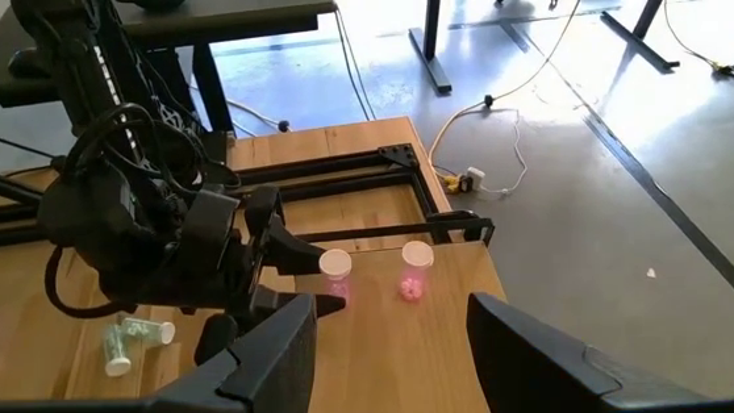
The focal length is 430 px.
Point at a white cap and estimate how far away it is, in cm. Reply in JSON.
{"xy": [337, 262], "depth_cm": 36.3}
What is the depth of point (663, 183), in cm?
191.1
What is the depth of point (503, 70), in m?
2.573
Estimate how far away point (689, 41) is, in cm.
265.9
